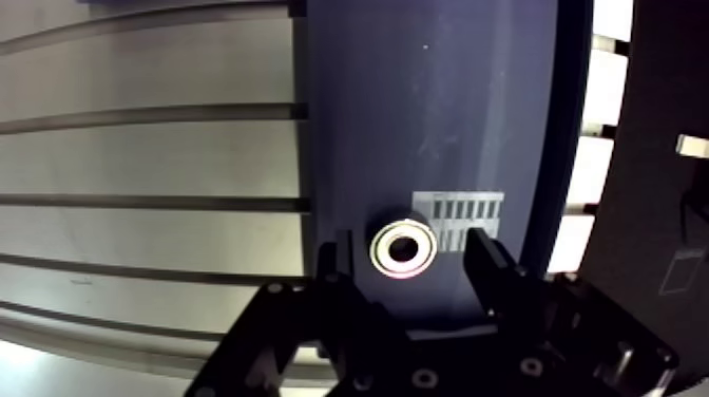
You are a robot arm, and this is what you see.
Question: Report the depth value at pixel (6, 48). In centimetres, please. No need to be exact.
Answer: approx. 17 centimetres

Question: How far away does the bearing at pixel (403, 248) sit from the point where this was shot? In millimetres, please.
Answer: approx. 212 millimetres

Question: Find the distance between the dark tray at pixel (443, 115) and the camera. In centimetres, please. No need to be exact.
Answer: approx. 18 centimetres

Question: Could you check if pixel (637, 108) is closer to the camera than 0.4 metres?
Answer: no

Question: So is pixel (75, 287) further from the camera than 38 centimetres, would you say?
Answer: no

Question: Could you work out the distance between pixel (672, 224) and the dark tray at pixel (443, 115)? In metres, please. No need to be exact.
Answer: approx. 1.82 metres

